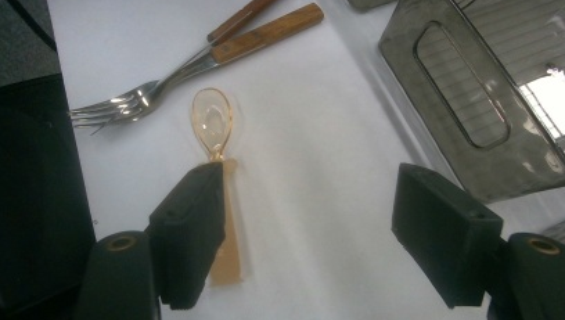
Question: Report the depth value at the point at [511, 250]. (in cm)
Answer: 6 cm

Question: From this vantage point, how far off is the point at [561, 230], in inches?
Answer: 8 in

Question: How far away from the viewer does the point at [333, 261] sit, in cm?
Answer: 19 cm

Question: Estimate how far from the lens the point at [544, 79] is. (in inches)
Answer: 10 in

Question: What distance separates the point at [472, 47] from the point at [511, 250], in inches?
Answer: 5 in

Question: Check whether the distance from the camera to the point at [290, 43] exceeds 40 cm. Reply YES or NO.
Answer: NO

